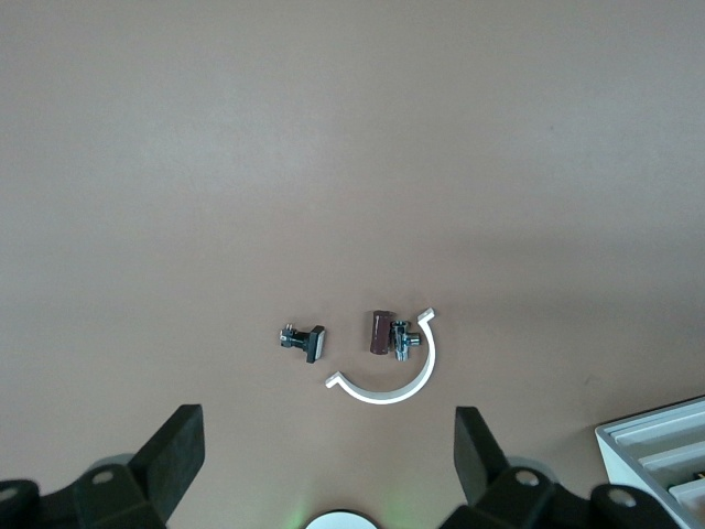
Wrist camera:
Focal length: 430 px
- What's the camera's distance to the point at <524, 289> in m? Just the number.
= 0.632
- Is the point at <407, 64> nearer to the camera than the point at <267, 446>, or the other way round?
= point at <407, 64>
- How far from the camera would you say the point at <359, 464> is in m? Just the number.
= 0.703
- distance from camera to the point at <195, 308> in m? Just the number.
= 0.665
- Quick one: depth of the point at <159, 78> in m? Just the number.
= 0.601
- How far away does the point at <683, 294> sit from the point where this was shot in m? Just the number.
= 0.622
